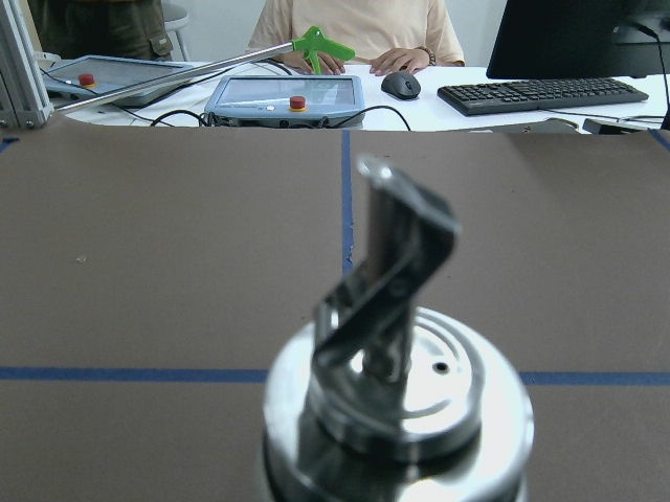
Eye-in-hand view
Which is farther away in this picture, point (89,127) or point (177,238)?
point (89,127)
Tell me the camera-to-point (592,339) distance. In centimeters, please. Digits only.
33.6
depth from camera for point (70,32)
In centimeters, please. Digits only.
141.3
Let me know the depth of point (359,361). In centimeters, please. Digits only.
19.0
